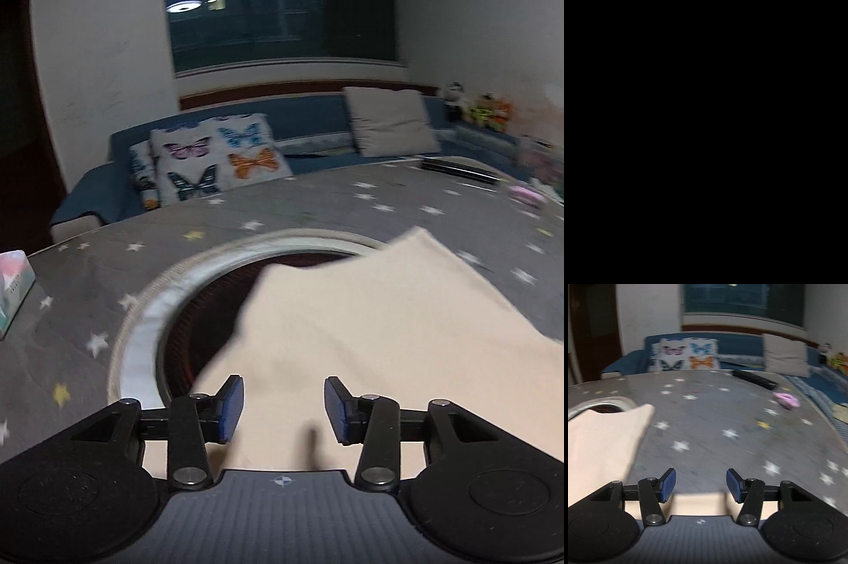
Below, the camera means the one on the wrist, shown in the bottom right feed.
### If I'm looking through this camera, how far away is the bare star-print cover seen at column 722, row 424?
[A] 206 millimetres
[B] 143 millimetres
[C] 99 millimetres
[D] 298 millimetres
D

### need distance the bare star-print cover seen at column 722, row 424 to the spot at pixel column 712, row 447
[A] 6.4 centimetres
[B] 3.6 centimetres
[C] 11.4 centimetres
A

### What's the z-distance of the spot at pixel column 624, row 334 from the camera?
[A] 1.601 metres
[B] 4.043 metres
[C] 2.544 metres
A

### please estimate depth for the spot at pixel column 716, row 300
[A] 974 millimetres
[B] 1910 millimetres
B

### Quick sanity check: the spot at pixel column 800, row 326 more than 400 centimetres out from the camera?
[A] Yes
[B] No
B

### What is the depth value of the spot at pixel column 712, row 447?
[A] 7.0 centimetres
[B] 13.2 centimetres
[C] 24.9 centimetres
C

